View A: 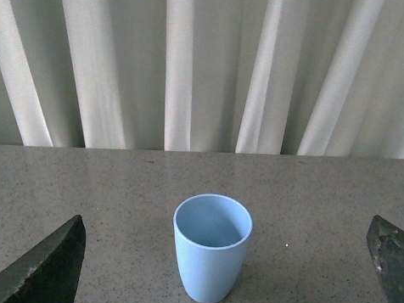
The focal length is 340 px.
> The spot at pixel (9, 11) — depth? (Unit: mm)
497 millimeters
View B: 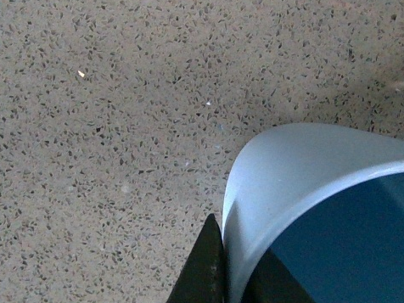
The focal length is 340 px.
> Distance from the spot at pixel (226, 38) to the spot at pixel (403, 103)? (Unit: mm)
106 millimeters
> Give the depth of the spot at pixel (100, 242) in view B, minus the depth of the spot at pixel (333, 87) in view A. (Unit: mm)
-384 millimeters
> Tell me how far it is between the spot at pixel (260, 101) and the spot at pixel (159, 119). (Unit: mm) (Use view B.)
56 millimeters
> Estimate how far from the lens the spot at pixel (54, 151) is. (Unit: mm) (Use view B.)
183 millimeters
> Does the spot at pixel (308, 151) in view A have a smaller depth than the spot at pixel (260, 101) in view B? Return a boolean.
false
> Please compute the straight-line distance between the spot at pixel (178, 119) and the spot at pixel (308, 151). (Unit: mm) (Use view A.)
260 millimeters
